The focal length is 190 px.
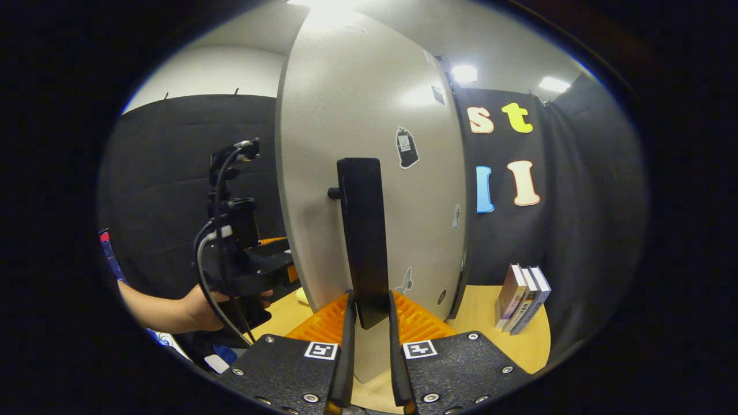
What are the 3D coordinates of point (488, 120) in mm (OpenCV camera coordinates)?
(772, -674, 876)

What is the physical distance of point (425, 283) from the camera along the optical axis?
254 mm

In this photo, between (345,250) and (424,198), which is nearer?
(345,250)

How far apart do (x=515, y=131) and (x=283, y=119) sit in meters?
1.28

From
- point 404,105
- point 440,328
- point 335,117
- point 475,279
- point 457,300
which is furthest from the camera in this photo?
point 475,279

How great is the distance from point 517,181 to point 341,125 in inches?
41.09

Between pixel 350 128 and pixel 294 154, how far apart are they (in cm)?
5.6

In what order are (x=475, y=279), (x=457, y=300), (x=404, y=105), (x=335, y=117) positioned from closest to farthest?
(x=335, y=117)
(x=404, y=105)
(x=457, y=300)
(x=475, y=279)

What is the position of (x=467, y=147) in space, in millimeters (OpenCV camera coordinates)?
(211, -157, 336)

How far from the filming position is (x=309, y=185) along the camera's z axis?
11.4 centimetres

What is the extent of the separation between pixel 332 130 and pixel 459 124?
34.1cm

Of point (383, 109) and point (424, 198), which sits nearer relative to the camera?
point (383, 109)

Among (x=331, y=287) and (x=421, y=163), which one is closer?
(x=331, y=287)

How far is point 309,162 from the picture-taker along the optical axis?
112 millimetres

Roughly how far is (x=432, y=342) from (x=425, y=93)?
33.0cm

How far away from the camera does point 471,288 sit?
2.075 ft

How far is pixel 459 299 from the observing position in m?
0.41

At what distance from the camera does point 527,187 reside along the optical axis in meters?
0.72

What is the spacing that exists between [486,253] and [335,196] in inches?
36.98

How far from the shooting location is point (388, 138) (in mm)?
168

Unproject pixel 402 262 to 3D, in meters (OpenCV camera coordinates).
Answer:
(0.037, 0.065, 0.198)

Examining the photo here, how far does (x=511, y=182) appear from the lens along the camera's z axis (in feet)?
2.54

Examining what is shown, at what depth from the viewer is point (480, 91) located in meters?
0.90
